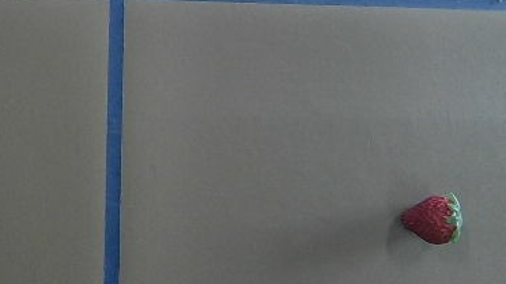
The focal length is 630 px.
check: width of the strawberry near <434, 219> < 6 centimetres?
[a] No
[b] Yes
b
how far away is the strawberry near <434, 219> from the camera in this shot
[a] 41 centimetres
[b] 73 centimetres
a
